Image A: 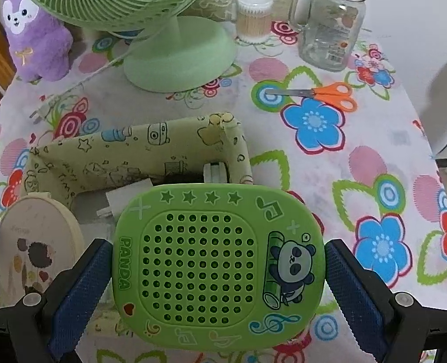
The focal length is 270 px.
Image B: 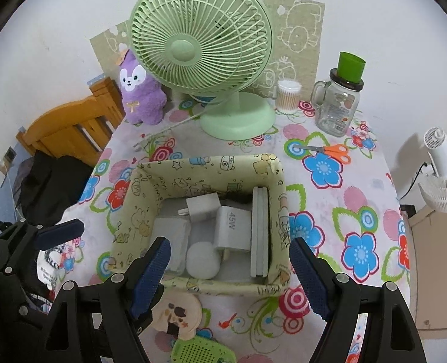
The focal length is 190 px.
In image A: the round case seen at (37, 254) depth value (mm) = 125
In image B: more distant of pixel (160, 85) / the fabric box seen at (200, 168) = pixel (160, 85)
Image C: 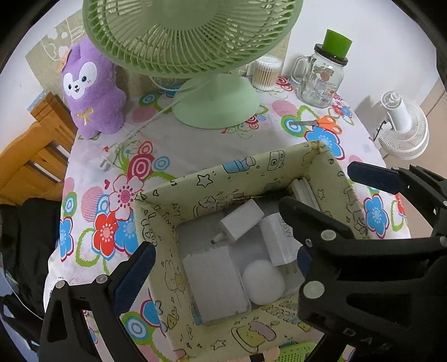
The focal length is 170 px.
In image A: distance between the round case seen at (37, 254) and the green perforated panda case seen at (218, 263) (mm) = 106
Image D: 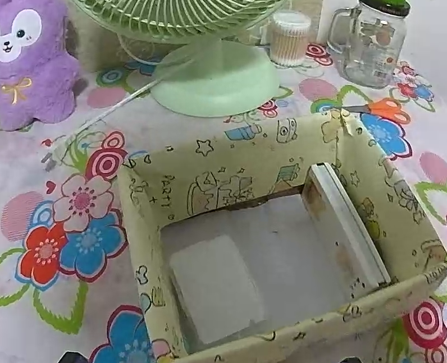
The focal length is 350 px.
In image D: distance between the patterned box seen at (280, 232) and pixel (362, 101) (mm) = 256
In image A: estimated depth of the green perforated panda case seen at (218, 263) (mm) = 106
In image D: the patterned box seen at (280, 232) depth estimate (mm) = 307
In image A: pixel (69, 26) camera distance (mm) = 388
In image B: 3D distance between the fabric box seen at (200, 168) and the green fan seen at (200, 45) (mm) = 161
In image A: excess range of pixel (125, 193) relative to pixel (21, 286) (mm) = 116
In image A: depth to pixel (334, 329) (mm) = 220
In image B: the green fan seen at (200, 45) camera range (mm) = 182
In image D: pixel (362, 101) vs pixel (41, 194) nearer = pixel (41, 194)
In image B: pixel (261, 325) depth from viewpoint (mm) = 191
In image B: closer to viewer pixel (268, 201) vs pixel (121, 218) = pixel (121, 218)
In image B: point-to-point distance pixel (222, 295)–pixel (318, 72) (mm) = 497
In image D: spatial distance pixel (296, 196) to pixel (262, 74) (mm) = 200
